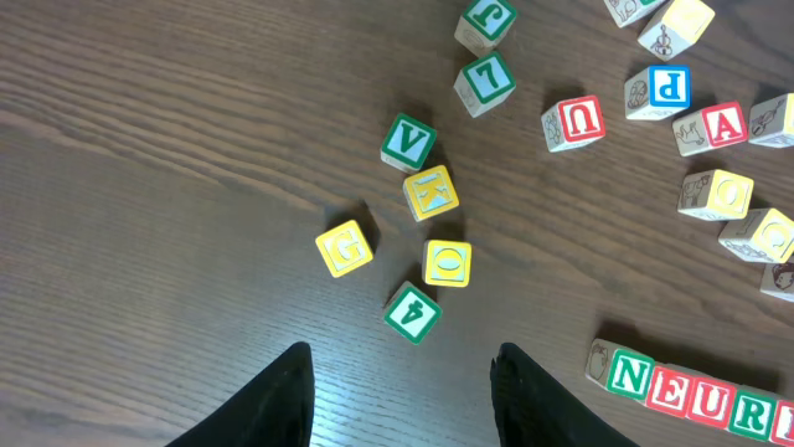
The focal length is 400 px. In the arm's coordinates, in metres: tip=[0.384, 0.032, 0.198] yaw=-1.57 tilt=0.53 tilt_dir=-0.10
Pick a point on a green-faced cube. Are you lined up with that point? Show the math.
Green-faced cube: pixel (410, 142)
Going straight down, the gripper lands at: (381, 290)
Offset right in the picture ≈ 0.017 m
Offset up in the picture ≈ 0.103 m
Picture right, in the arm's axes = (cos(yaw), sin(yaw)) = (cos(-1.57), sin(-1.57)) = (0.001, -1.000)
Picture up, in the arm's axes = (-sin(yaw), cos(yaw)) = (1.000, 0.001)
Move = offset right * picture right + offset up * picture up = 0.017 * (0.001, -1.000) + 0.103 * (1.000, 0.001) = (0.103, -0.017) m
New position = tip + move = (0.384, 0.032) + (0.103, -0.017) = (0.487, 0.015) m
Length of the move = sqrt(0.103^2 + (-0.017)^2) = 0.104 m
Lined up (within 0.02 m)? 0.104 >= 0.02, so no
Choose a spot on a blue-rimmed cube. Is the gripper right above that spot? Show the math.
Blue-rimmed cube: pixel (660, 87)
Going straight down, the gripper lands at: (381, 290)
Offset right in the picture ≈ 0.195 m
Offset up in the picture ≈ 0.147 m
Picture right, in the arm's axes = (cos(yaw), sin(yaw)) = (cos(-1.57), sin(-1.57)) = (0.001, -1.000)
Picture up, in the arm's axes = (-sin(yaw), cos(yaw)) = (1.000, 0.001)
Move = offset right * picture right + offset up * picture up = 0.195 * (0.001, -1.000) + 0.147 * (1.000, 0.001) = (0.147, -0.195) m
New position = tip + move = (0.384, 0.032) + (0.147, -0.195) = (0.531, -0.163) m
Length of the move = sqrt(0.147^2 + (-0.195)^2) = 0.244 m
Lined up (within 0.02 m)? 0.244 >= 0.02, so no
